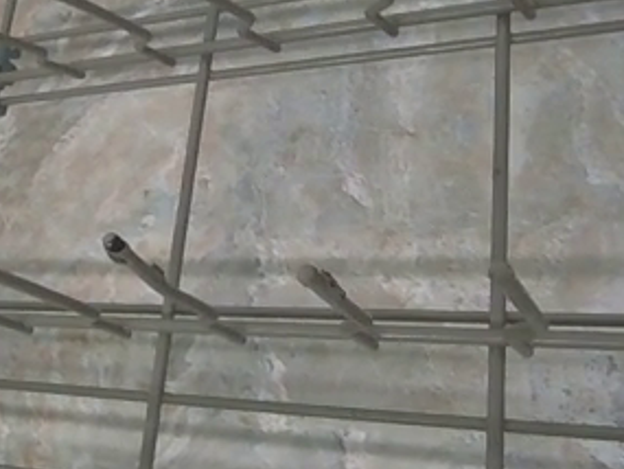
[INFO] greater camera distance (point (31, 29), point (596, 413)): Point (31, 29).
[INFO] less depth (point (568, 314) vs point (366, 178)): Point (568, 314).
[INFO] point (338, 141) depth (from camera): 12.6 inches.
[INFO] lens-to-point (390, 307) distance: 11.6 inches.
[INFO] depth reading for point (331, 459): 11.3 inches.
